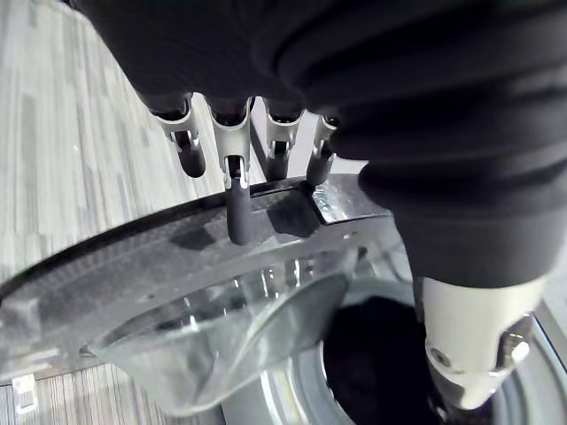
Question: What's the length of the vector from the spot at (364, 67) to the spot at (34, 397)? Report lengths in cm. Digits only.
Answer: 69

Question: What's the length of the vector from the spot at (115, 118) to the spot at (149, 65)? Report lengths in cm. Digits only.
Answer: 97

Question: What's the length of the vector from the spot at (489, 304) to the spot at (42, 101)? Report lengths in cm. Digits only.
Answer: 104

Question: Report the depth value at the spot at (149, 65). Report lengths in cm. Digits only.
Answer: 7

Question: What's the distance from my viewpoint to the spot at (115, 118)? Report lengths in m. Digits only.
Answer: 0.85

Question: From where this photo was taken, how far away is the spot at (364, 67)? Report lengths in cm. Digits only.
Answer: 5

